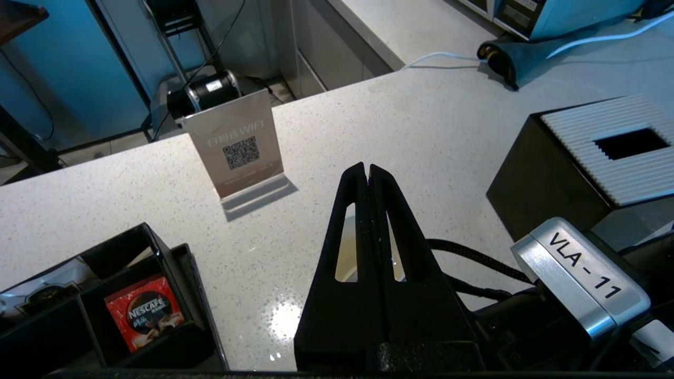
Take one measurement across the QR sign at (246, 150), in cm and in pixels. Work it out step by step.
Physical size ~ 4.4 cm
Edges: (226, 159), (258, 146)
Size in pixels = sqrt((258 - 226)**2 + (159 - 146)**2) = 35 px
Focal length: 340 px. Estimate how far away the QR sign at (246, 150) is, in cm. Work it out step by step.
Distance from the camera = focal length * physical size / size in pixels = 340 * 4.4 / 35 = 42.7 cm
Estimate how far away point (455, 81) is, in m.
0.67
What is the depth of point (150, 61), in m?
1.61
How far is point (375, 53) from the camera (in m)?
0.81
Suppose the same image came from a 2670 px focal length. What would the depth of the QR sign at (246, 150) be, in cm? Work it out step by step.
Distance from the camera = focal length * physical size / size in pixels = 2670 * 4.4 / 35 = 335.7 cm
